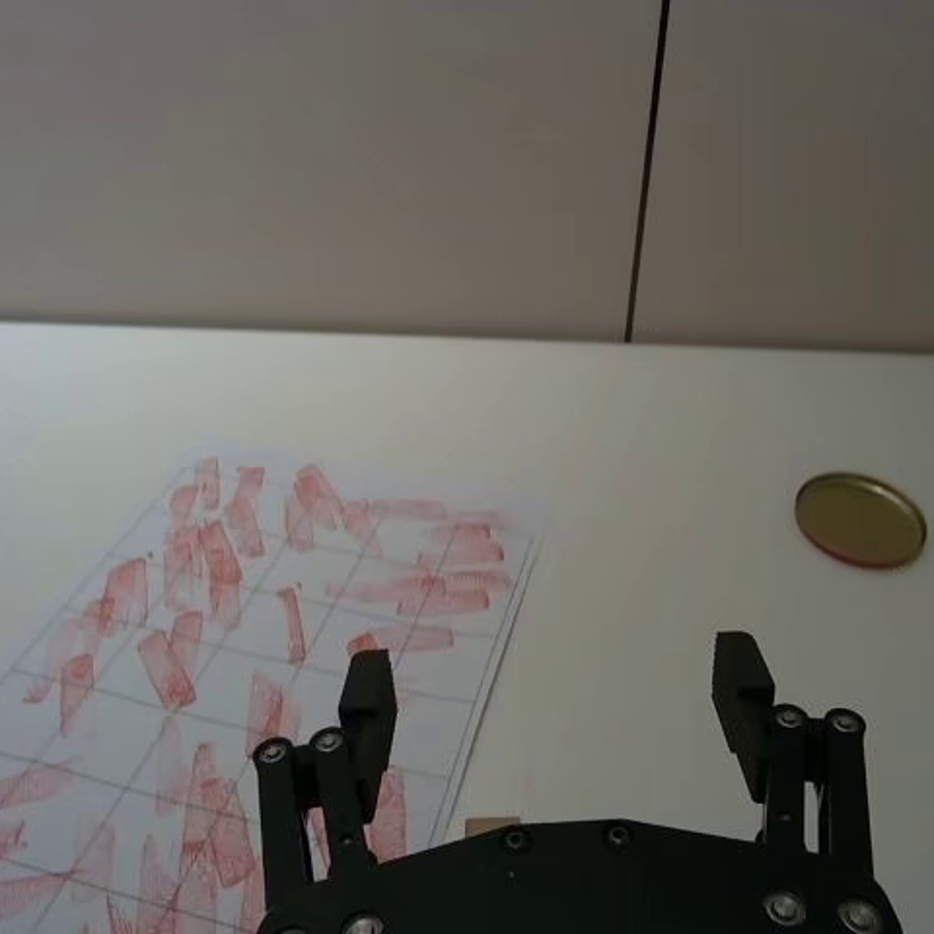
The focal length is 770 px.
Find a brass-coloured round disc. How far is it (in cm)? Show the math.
Pixel: (866, 524)
Edge pixels: (796, 499), (925, 542)
Apparent size = sqrt((925 - 796)^2 + (542 - 499)^2) = 136 px
True size: about 6.5 cm
Depth = focal length * true size / apparent size = 770 * 6.5 / 136 = 36.8 cm
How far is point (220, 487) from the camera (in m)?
0.394
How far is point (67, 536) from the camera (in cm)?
36.9
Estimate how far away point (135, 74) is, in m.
0.412
